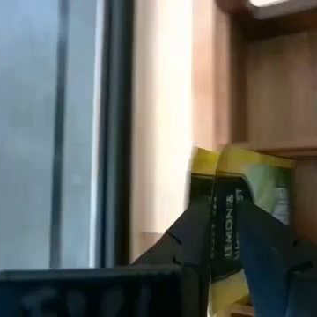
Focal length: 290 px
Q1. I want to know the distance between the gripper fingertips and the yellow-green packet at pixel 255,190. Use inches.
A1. About 0.9 inches.

